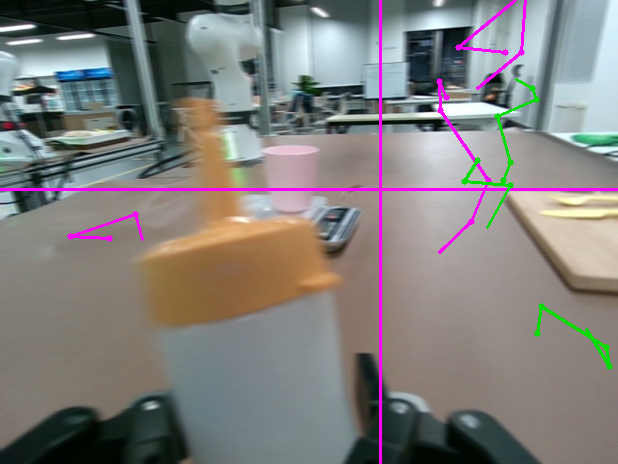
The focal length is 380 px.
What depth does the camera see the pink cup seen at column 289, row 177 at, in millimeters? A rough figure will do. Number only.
495
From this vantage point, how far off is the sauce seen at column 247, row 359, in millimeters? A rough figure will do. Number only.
110
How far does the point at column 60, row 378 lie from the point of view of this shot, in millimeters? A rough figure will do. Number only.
284
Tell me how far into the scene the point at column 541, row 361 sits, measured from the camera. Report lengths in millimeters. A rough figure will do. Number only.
279
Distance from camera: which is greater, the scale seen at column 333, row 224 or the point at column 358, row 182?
point at column 358, row 182
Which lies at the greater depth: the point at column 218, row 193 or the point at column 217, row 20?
point at column 217, row 20
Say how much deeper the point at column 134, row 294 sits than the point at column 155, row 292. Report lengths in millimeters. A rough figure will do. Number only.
295
